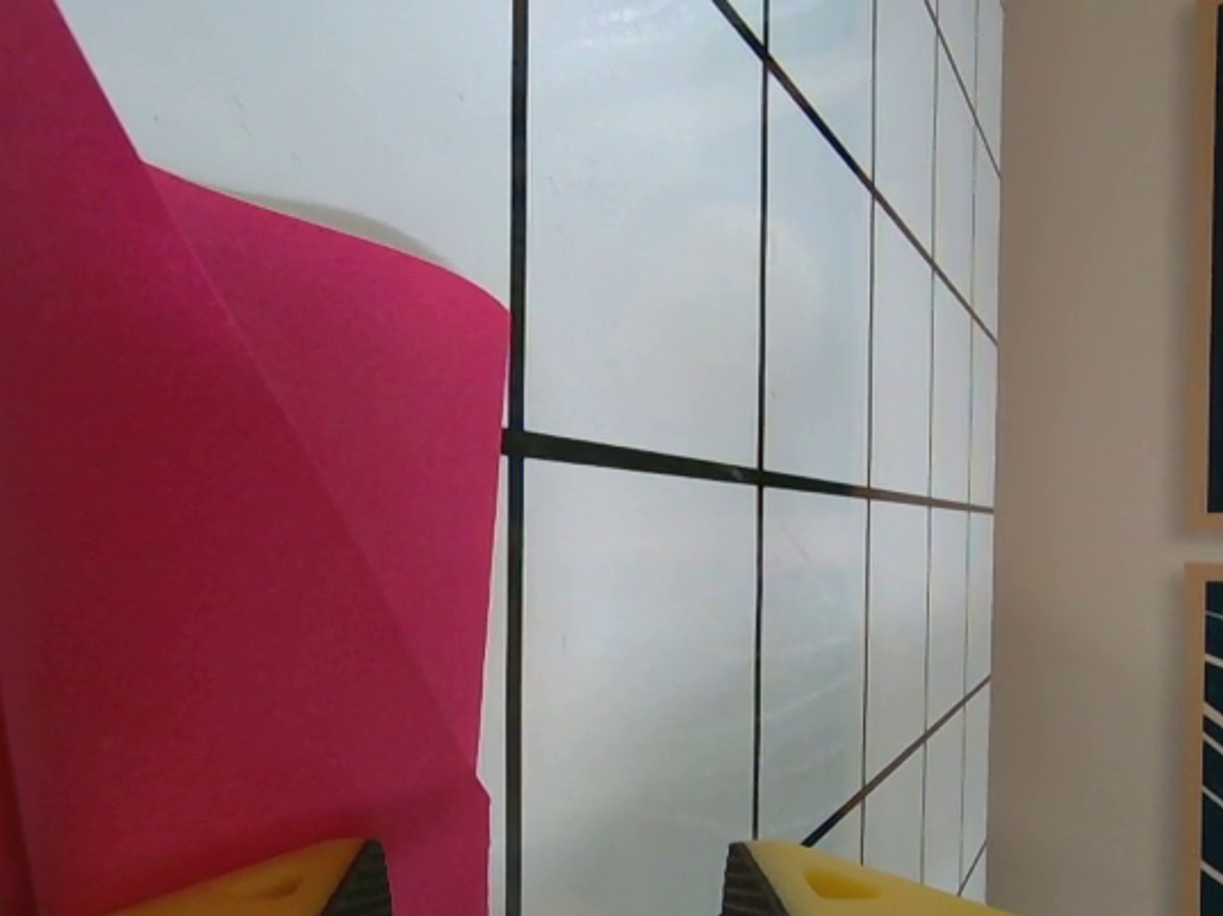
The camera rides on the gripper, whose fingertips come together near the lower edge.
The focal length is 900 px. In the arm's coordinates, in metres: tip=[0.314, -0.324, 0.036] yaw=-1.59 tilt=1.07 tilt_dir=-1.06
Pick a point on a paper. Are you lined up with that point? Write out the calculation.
Paper: at (183, 548)
Going straight down, the gripper lands at: (399, 844)
Gap right in the picture ≈ -0.029 m
Gap up in the picture ≈ 0.034 m
Picture right, in the arm's axes = (cos(yaw), sin(yaw)) = (cos(-1.59), sin(-1.59)) = (-0.019, -1.000)
Picture up, in the arm's axes = (-sin(yaw), cos(yaw)) = (1.000, -0.019)
Move = gap right * picture right + gap up * picture up = -0.029 * (-0.019, -1.000) + 0.034 * (1.000, -0.019) = (0.035, 0.028) m
New position = tip + move = (0.314, -0.324) + (0.035, 0.028) = (0.349, -0.296) m
Length of the move = sqrt(0.035^2 + 0.028^2) = 0.045 m
Lined up (within 0.02 m)? 0.045 >= 0.02, so no
